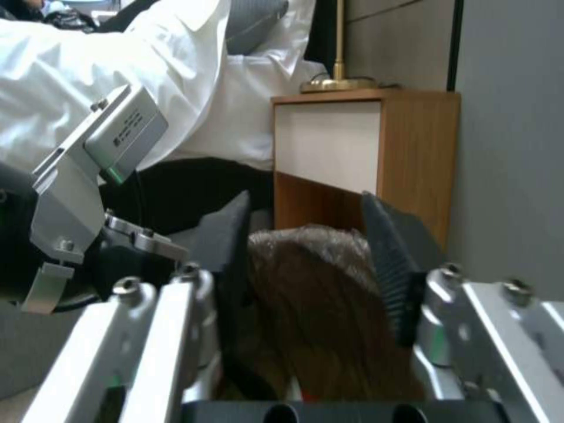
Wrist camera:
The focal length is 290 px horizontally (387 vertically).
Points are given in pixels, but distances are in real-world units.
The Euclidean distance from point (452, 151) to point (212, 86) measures 54.0 centimeters.
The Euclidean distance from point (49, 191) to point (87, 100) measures 39.5 centimeters.
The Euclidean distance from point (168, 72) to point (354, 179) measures 40.0 centimeters.
